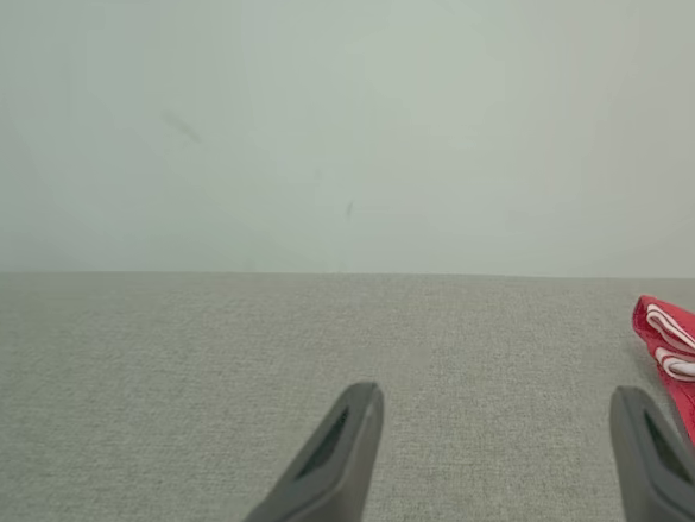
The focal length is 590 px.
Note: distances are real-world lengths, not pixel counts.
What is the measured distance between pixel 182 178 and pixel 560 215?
409mm

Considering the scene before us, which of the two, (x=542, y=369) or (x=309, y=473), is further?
(x=542, y=369)

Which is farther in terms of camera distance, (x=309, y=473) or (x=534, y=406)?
(x=534, y=406)

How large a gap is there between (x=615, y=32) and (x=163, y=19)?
435 millimetres

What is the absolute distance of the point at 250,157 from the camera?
2.196ft

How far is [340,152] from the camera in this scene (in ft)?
2.130

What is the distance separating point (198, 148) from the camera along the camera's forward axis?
0.676 meters

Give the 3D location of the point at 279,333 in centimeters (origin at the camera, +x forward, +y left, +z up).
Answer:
(36.2, 3.8, -4.3)

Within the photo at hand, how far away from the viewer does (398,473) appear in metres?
0.242

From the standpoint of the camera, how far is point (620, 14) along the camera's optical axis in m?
0.543

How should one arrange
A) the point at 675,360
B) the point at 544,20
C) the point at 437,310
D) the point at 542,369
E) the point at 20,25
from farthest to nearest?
1. the point at 20,25
2. the point at 544,20
3. the point at 437,310
4. the point at 542,369
5. the point at 675,360

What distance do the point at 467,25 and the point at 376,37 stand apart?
0.089 metres

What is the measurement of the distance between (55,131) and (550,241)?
0.533 m

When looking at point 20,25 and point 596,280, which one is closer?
point 596,280

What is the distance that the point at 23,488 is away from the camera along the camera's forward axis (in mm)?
265

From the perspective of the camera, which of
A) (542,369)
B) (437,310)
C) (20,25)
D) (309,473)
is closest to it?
(309,473)

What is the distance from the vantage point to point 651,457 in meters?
0.077

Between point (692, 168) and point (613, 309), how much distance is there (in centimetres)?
32.5

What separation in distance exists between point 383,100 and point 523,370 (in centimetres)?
38.9

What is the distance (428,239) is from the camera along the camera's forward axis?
2.192 ft

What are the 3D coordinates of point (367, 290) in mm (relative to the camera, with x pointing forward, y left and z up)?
(410, -14, -20)

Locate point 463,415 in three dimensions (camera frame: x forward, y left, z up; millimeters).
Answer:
(272, -54, -74)

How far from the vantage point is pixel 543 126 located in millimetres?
596
